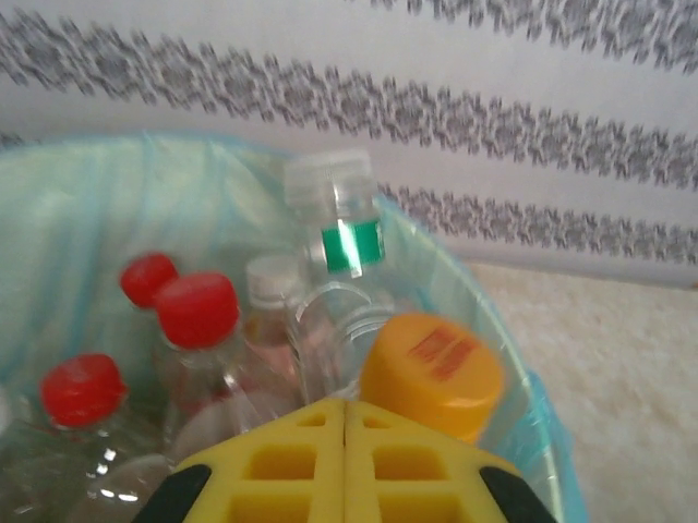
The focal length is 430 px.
> What's the distance between the bin at pixel (76, 218) and point (610, 483) in mm?
approximately 554mm
> How far away does the bin at pixel (76, 218) sit from the point where this was shot in mm?
approximately 210mm
> Give the depth of point (639, 248) relative to the camera. Give it in mm.
approximately 651mm
> What is the true 3D distance from point (639, 248) to point (568, 283) in mm?
approximately 124mm
> Compute the depth of point (276, 90) in camera coordinates. Give it in mm.
approximately 437mm
